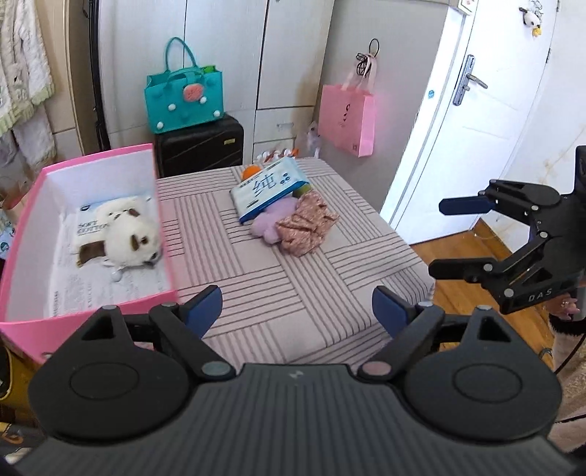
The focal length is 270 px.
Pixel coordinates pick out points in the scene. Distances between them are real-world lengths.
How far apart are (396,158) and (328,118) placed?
38.4 cm

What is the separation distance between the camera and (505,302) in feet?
0.430

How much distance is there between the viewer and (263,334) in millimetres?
299

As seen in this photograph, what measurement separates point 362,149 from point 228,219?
2.578 ft

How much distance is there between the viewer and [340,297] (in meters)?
0.353

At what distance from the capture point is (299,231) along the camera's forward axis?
0.371 metres

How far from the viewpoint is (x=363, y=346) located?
30.2cm

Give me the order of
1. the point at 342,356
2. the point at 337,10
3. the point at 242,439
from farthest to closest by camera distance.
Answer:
1. the point at 337,10
2. the point at 342,356
3. the point at 242,439

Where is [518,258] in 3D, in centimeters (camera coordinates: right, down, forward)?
(15.5, 2.3, 14.2)

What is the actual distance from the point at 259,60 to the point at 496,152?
128.9 cm

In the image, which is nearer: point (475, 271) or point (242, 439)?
point (242, 439)

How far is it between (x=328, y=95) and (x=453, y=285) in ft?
3.701

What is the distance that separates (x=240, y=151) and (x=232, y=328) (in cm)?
90.8

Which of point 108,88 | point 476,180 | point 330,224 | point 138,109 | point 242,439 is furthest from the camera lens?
point 476,180

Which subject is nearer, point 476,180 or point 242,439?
point 242,439

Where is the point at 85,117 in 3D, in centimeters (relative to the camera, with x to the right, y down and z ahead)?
(-98.8, -50.9, 93.1)

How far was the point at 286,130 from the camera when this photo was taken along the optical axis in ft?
4.568

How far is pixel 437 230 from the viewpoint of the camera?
1.416 metres

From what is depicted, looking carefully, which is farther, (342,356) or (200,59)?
(200,59)

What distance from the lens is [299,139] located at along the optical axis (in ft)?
4.727

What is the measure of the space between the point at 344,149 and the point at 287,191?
2.585 feet

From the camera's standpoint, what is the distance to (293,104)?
130.5cm

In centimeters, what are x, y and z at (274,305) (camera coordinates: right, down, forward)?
(-2.6, 9.9, 33.0)
